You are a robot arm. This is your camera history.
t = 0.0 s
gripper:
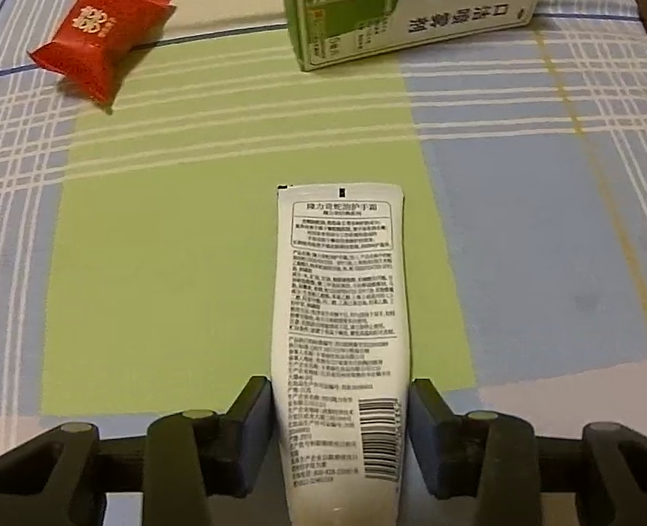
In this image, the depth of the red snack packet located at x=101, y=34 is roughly 224 mm.
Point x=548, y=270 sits 191 mm from the camera.
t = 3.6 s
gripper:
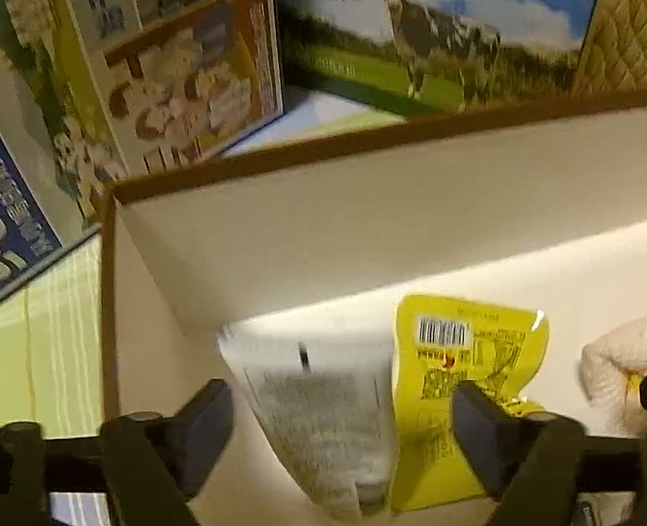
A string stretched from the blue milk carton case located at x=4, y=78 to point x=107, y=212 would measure 109 mm.
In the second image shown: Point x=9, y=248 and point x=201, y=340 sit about 133 mm from each other.
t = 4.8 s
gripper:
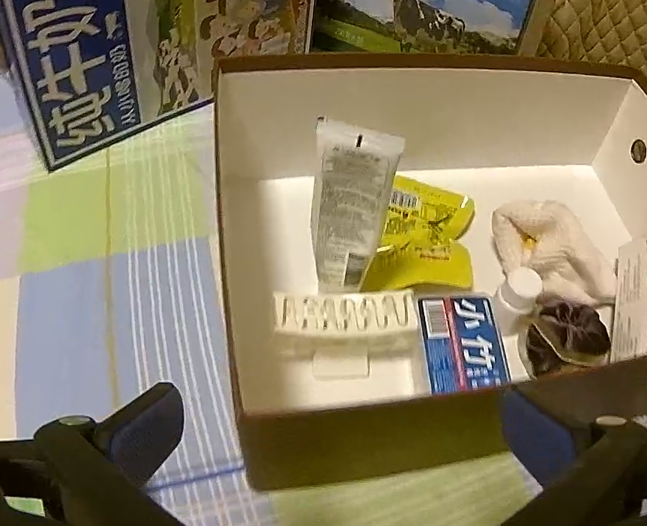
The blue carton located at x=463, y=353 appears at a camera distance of 326 mm.
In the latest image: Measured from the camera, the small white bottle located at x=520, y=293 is 339 mm away.
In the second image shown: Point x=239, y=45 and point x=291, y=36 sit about 71 mm from each other.
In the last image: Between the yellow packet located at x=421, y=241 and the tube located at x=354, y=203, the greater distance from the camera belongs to the yellow packet.
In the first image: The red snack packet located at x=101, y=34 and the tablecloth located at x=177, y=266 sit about 118 mm from each other.
